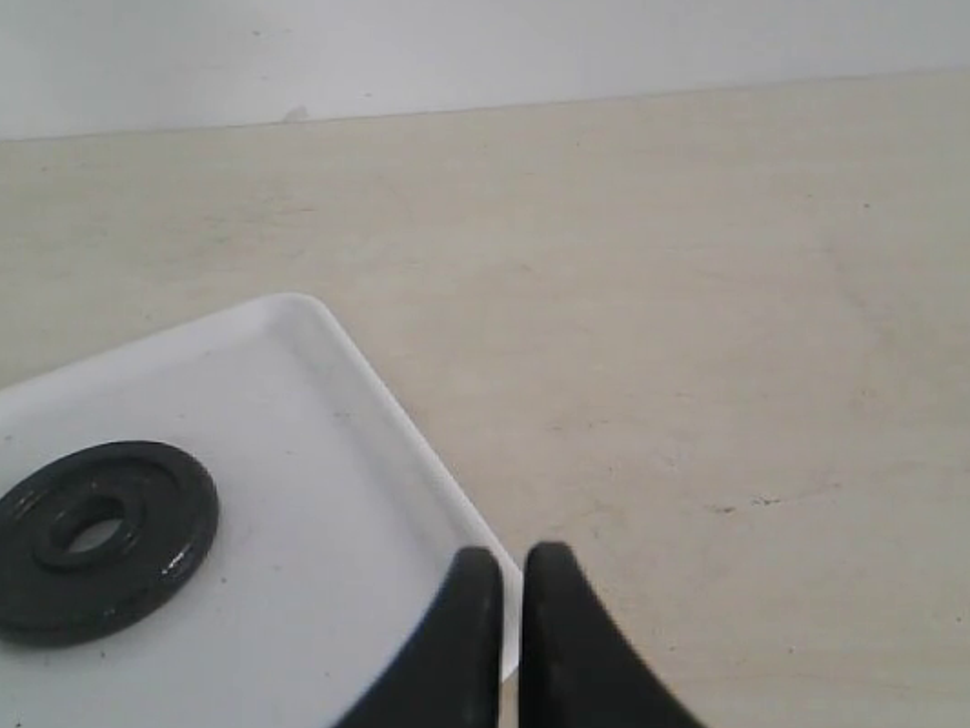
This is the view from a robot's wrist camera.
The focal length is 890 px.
the white tray seen at (301, 515) range from camera:
0.356 metres.
forward reach from fingertips to the black plate seen at (90, 543):
0.207 metres.
the white tray seen at (301, 515) left or right of hand:
Left.
the black plate seen at (90, 543) side-to-side offset relative to the gripper:
Left: 0.163 metres.
